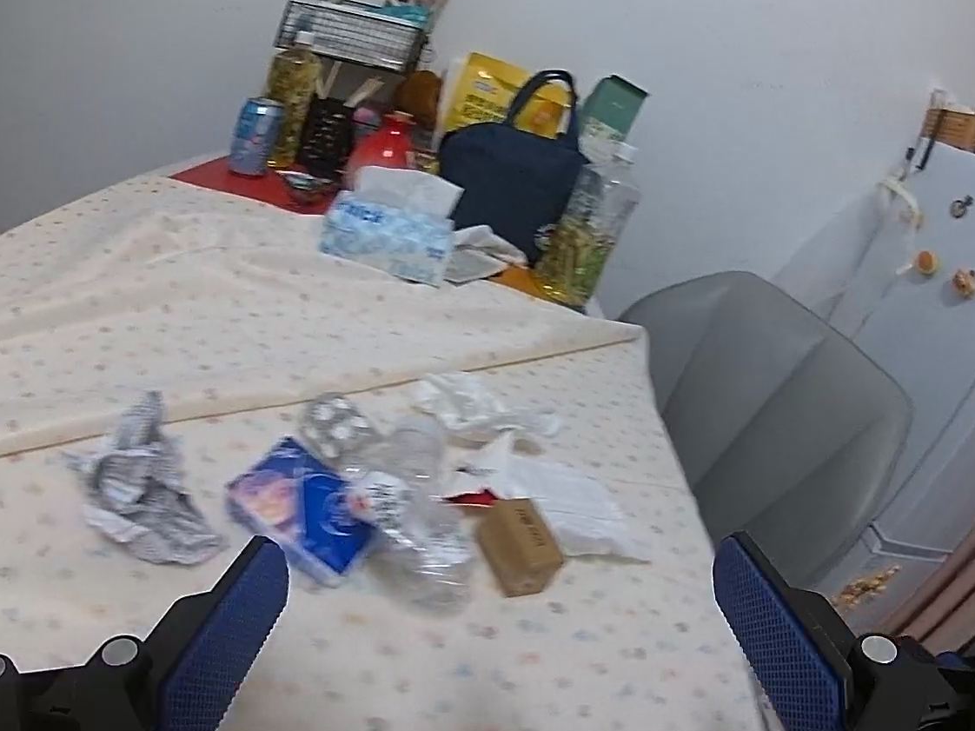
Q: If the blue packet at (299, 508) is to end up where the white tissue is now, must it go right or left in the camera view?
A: right
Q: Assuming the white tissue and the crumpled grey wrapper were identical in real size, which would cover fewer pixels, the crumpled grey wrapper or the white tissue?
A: the white tissue
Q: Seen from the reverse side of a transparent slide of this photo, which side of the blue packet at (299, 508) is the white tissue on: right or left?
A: left
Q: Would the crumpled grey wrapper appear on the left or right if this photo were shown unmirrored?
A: left
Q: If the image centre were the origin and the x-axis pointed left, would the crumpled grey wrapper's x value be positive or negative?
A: positive
